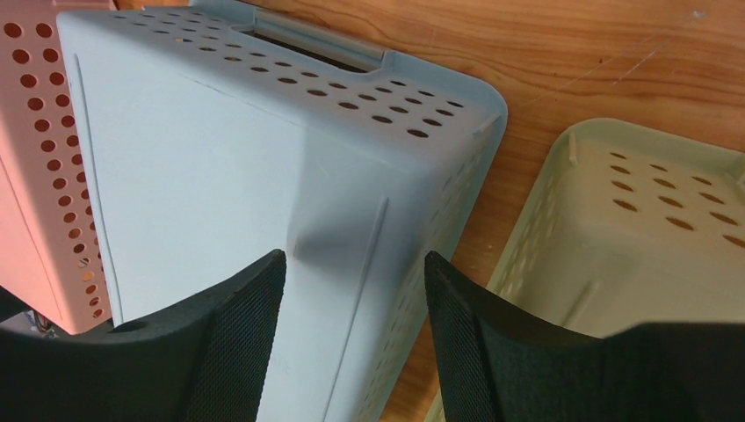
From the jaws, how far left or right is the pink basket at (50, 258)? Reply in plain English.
For the fingers to line up with the pink basket at (50, 258), the hand should shift 242 millimeters left.

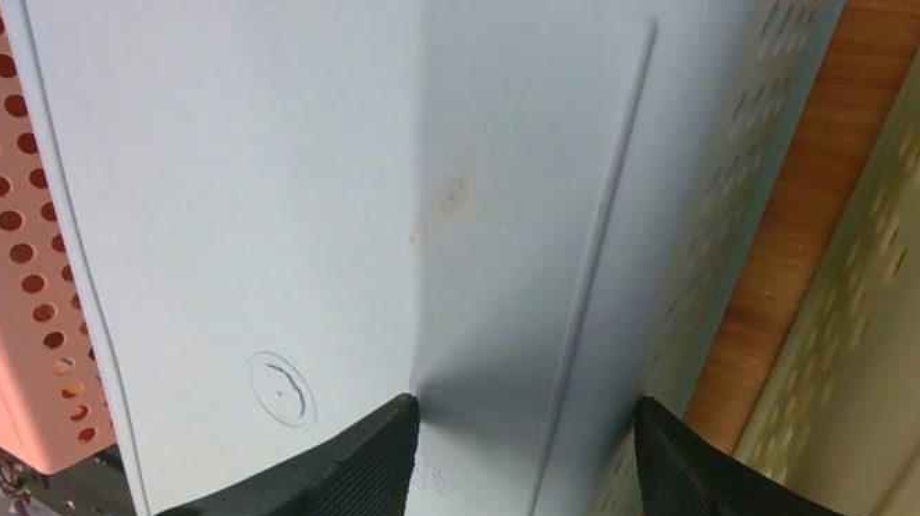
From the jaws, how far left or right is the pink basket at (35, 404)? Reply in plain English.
For the fingers to line up with the pink basket at (35, 404), the hand should shift 238 millimeters left.

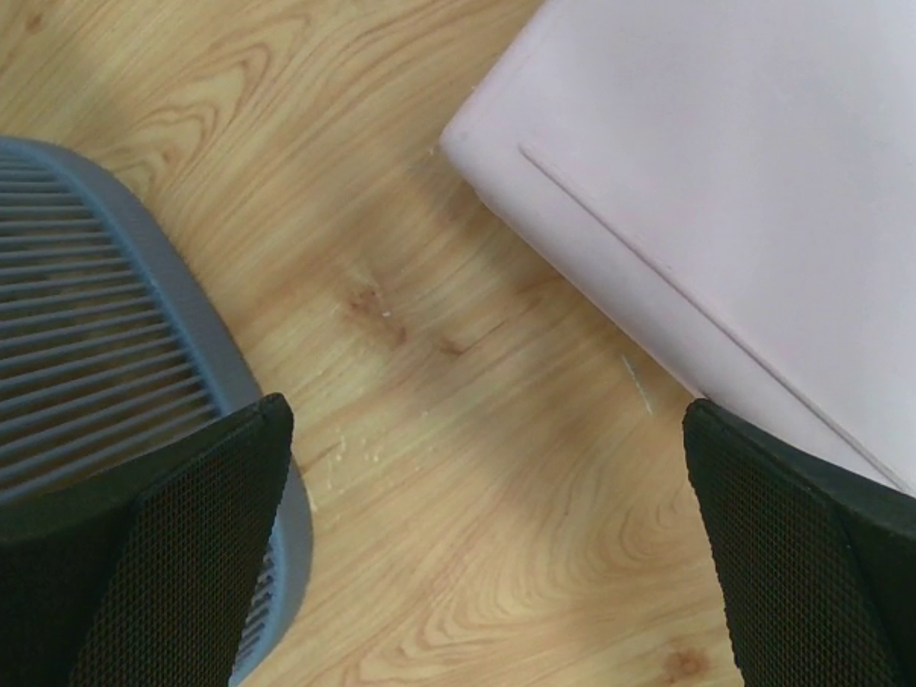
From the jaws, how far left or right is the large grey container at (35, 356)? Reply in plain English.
For the fingers to line up with the large grey container at (35, 356), the hand should shift 126 millimeters left.

